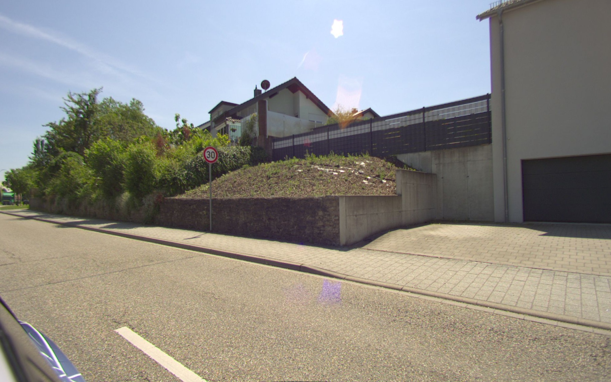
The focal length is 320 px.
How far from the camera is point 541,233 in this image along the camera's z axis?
7974 millimetres

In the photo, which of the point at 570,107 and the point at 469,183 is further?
the point at 469,183

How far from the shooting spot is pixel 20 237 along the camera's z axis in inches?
471

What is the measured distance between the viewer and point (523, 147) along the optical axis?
35.5ft

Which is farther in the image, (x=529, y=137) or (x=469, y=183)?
(x=469, y=183)

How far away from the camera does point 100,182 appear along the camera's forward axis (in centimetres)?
1981

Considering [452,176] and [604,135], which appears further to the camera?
[452,176]

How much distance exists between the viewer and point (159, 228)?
1339 centimetres

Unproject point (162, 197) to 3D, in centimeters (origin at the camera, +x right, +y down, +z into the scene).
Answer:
(-626, 33, 1435)

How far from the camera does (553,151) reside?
10285mm

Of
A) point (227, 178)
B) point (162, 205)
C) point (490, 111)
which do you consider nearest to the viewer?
point (490, 111)

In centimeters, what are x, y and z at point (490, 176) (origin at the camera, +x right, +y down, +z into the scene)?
(692, -47, 1158)

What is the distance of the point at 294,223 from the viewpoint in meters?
8.91

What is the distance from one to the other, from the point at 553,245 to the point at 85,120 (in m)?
30.6

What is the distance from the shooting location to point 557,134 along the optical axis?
33.6 feet

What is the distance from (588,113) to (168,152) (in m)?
18.1

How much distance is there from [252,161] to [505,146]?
40.6 feet

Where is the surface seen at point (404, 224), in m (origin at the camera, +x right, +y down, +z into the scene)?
(3.37, 1.09, 10.30)

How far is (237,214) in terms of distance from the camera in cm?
1063

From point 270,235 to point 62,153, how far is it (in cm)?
3281

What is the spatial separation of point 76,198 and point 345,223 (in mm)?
22341

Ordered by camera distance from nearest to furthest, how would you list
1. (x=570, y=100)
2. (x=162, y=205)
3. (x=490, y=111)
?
(x=570, y=100)
(x=490, y=111)
(x=162, y=205)

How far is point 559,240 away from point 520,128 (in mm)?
5433
